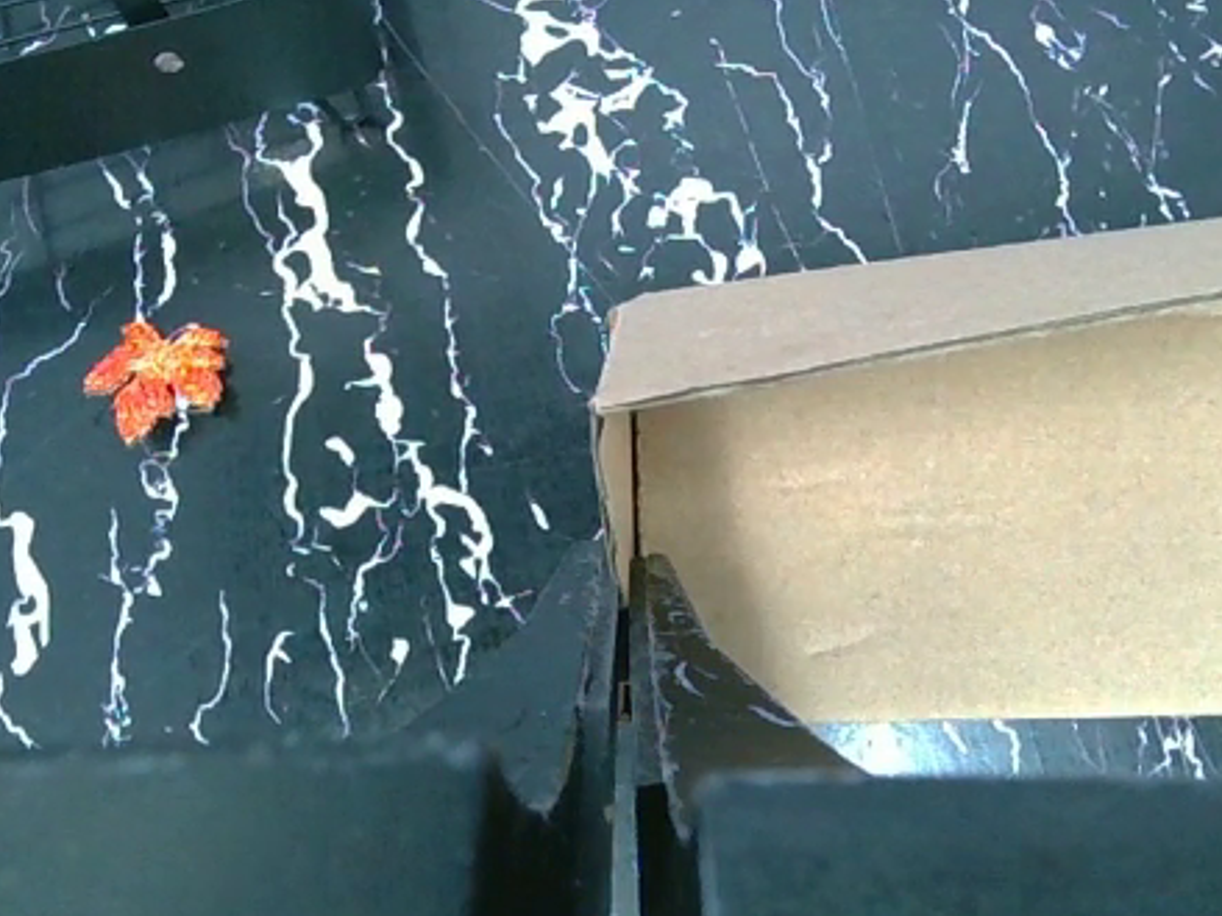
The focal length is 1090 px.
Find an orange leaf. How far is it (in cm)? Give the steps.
Location: (160, 377)
Edges: (105, 396), (227, 342)
Apparent size = √((227 - 105)² + (396 - 342)²) = 133 px
Physical size ≈ 4.4 cm
Distance = focal length × physical size / apparent size = 1090 × 4.4 / 133 = 36.1 cm
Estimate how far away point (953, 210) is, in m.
0.356
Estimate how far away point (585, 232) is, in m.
0.364
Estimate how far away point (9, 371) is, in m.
0.368
